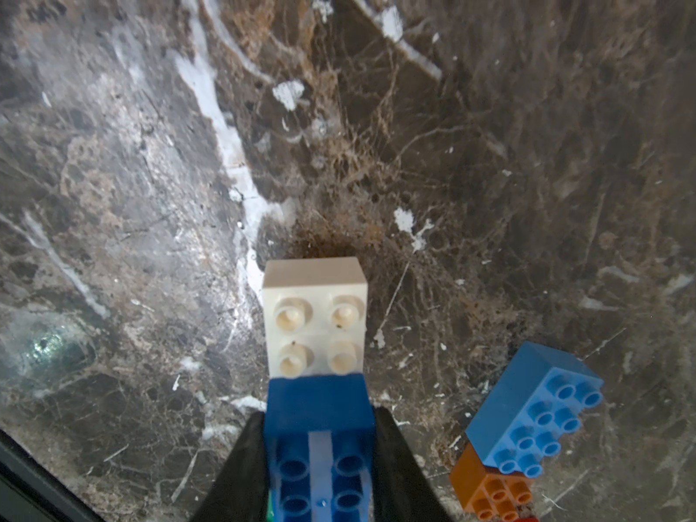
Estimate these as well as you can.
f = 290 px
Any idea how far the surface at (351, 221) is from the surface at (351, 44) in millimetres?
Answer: 57 millimetres
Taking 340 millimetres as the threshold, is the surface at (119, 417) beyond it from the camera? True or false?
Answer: False
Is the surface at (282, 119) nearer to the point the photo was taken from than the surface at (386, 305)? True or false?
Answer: True
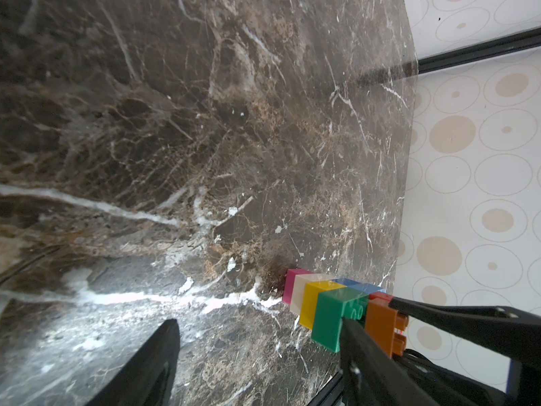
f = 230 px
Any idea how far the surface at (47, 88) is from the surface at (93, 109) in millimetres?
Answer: 17 millimetres
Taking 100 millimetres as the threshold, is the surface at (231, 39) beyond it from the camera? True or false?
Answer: True
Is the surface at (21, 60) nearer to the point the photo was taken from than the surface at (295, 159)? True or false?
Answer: True
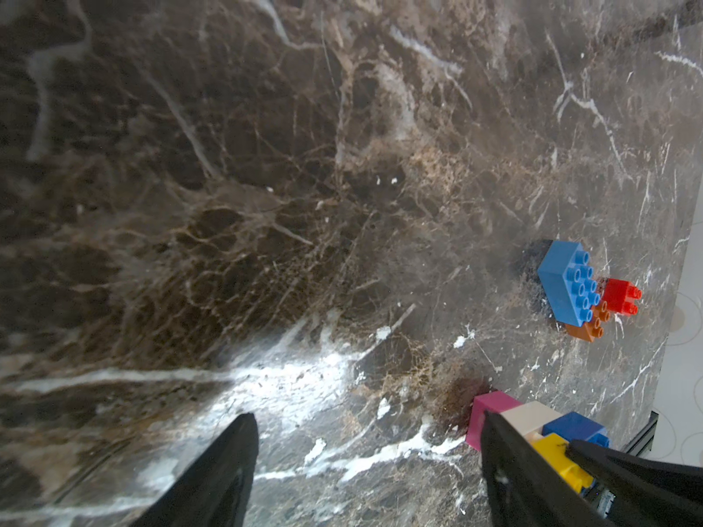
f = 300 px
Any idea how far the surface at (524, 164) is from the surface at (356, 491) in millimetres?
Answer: 212 millimetres
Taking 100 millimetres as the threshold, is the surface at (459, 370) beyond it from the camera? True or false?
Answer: True
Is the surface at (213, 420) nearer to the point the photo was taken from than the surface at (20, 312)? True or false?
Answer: False
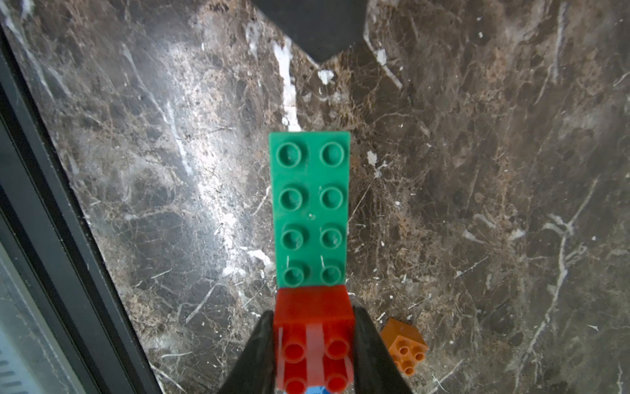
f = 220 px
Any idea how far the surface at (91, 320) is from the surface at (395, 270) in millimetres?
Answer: 258 millimetres
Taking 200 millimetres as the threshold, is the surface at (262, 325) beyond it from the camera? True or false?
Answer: False
